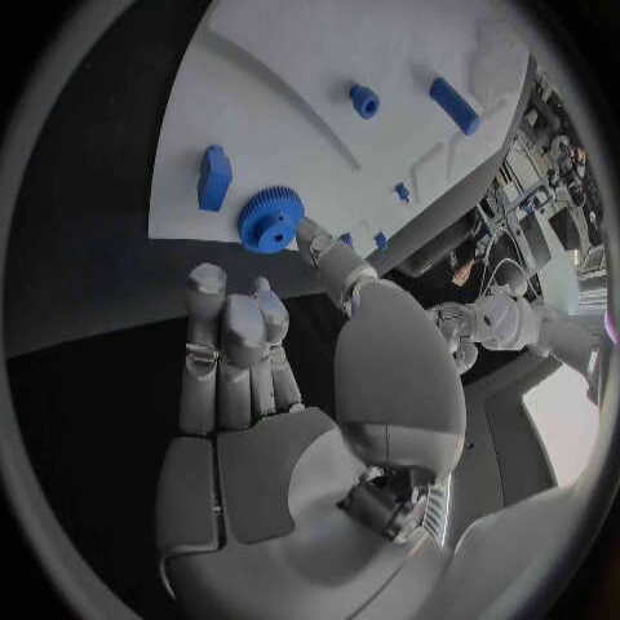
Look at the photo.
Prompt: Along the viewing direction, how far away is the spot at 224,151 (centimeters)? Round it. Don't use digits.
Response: eight centimetres

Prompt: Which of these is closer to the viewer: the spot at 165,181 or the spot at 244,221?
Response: the spot at 165,181

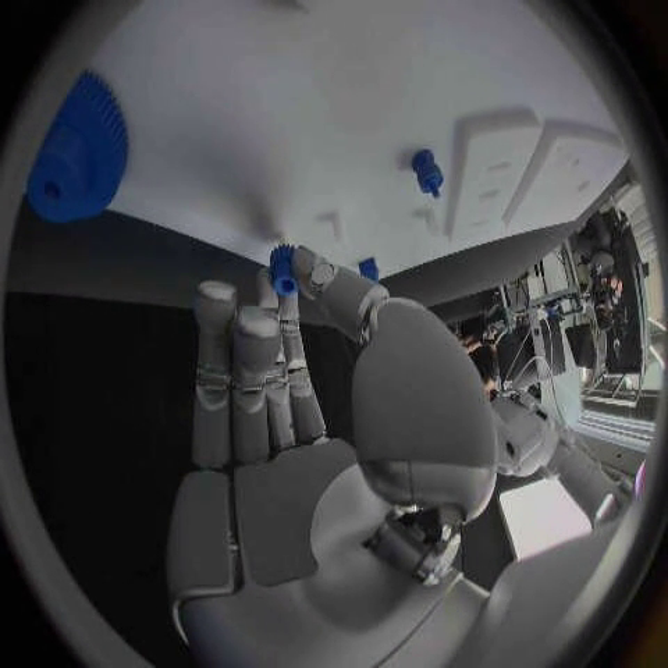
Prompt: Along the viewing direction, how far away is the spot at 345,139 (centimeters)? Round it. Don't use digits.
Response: seven centimetres

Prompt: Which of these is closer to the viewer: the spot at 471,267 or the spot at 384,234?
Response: the spot at 384,234

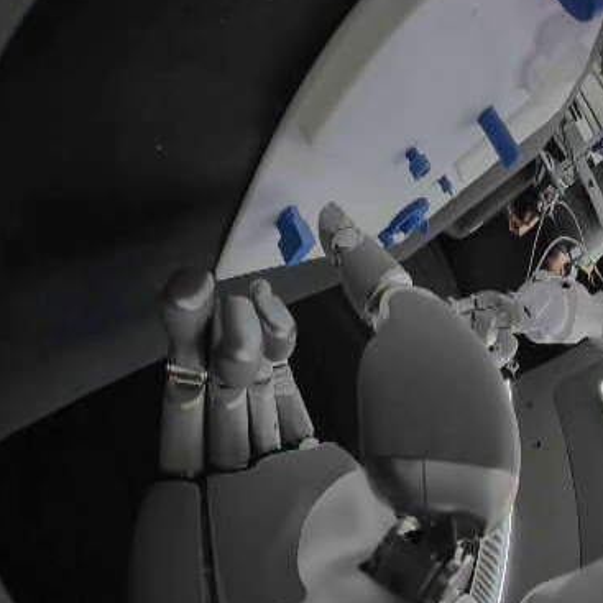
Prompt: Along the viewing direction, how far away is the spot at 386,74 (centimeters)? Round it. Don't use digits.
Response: seven centimetres

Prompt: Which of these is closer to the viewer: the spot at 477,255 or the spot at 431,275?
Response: the spot at 431,275

